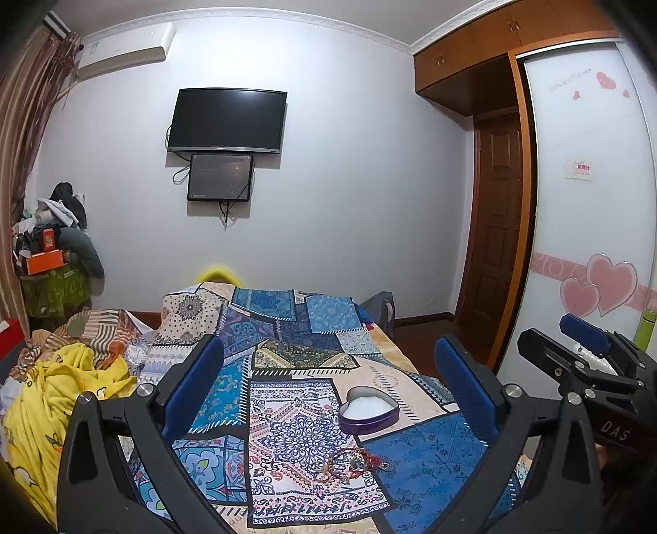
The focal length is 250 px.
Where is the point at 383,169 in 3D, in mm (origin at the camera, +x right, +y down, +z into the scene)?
(407, -706, 1757)

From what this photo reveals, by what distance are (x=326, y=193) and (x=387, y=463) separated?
1589 millimetres

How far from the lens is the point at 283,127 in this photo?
146.5 centimetres

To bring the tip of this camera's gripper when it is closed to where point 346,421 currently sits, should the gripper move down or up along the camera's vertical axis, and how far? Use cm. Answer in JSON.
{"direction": "down", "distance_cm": 20.7}

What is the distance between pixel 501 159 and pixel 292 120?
67.43 inches

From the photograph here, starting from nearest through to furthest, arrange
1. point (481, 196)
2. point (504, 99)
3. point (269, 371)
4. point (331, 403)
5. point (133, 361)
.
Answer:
point (331, 403)
point (269, 371)
point (133, 361)
point (504, 99)
point (481, 196)

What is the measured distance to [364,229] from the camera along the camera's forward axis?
1809mm

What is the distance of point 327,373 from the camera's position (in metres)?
0.515

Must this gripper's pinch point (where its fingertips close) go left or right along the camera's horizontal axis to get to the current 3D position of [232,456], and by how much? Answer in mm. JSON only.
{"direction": "left", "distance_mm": 128}

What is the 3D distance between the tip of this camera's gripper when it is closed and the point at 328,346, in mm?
721

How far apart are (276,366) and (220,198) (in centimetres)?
119.3

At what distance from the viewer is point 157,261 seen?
1.381 m

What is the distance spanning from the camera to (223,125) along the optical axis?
128.1 cm

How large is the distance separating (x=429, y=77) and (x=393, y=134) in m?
0.632

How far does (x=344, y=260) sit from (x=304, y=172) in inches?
26.69

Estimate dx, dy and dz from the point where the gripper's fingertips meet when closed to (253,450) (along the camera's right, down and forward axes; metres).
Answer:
(-0.104, 0.223, 0.139)

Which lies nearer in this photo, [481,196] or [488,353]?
[488,353]

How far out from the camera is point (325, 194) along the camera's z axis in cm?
166.0

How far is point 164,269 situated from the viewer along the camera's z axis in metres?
1.408

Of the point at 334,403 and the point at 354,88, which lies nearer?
the point at 334,403

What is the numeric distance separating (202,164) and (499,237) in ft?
7.367

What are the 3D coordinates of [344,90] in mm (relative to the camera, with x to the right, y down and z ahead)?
(112, -1271, 1525)

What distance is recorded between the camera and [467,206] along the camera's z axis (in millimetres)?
2079

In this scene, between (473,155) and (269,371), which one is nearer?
(269,371)

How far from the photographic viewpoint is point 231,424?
1.027 feet

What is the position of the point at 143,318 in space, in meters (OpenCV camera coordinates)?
(-0.803, 0.233, 0.857)

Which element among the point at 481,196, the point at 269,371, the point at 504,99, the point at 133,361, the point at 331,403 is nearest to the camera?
the point at 331,403
